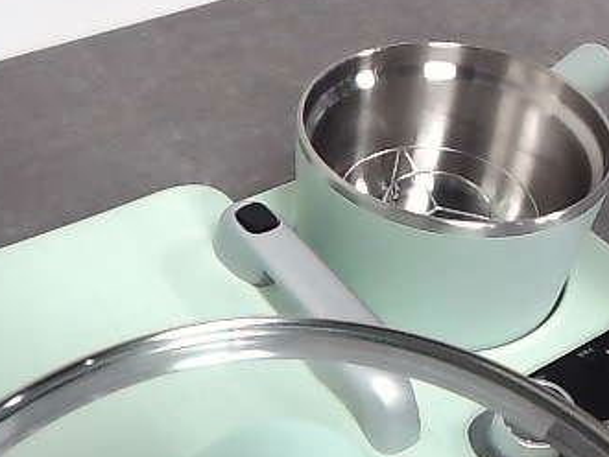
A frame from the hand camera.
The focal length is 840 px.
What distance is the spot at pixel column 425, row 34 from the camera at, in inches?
30.5 in
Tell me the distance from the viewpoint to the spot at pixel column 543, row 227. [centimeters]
37.5 cm
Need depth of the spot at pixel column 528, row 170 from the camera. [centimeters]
47.2 cm
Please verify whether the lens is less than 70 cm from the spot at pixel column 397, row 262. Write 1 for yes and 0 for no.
1
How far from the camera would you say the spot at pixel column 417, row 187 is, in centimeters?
48.2 cm
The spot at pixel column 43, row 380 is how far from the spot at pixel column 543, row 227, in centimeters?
26.0 cm
